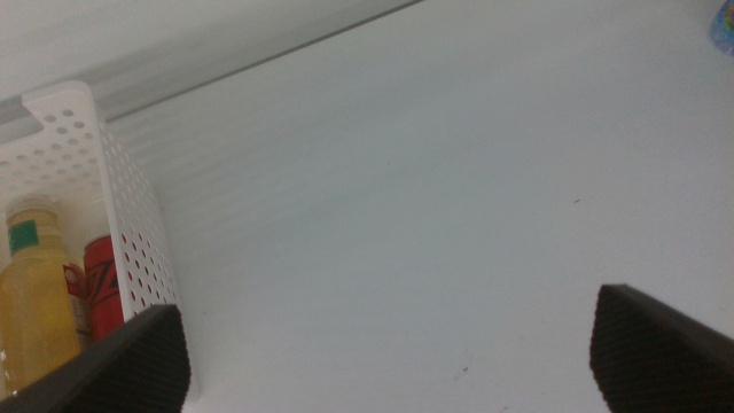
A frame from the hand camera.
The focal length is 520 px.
To fix the centring error on the juice bottle at (44,322), should the camera be rotated left or right? Answer in JSON.
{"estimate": "left"}
Is a left pan the correct fix for the red can at (103,287) being off-centre? Answer in JSON.
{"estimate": "yes"}
If this photo were printed on thin paper and viewed from the back against a light, which side would the red can at (103,287) be on, right or left? Answer in JSON.
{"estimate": "right"}
